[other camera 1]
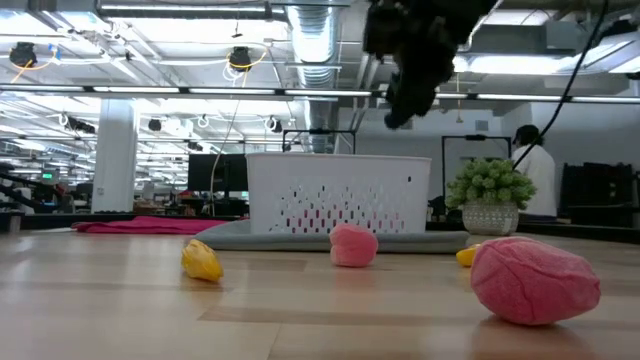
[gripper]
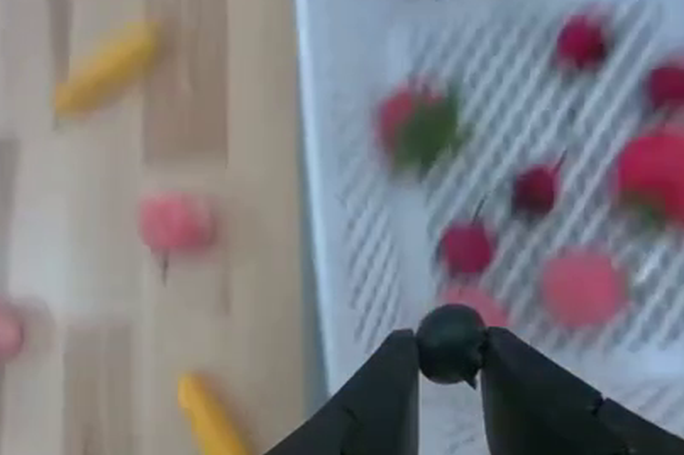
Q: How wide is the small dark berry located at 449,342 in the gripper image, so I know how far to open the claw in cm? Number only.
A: 1.2
